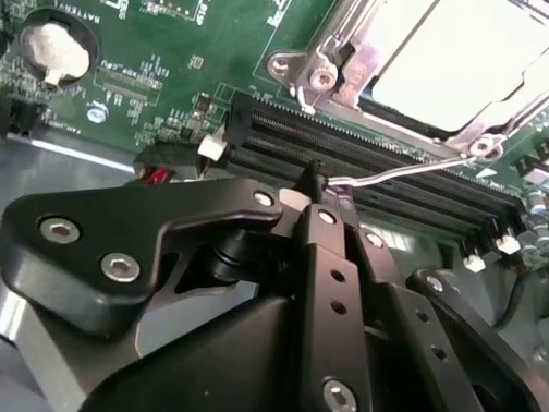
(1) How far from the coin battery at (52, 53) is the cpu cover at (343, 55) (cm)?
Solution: 8.7 centimeters
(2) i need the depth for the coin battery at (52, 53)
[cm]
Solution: 13.0 centimeters
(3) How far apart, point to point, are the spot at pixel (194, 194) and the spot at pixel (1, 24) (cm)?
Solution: 8.6 centimeters
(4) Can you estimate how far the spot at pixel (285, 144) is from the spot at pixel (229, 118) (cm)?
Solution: 2.6 centimeters
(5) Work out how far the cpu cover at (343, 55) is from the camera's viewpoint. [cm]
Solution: 13.1 centimeters
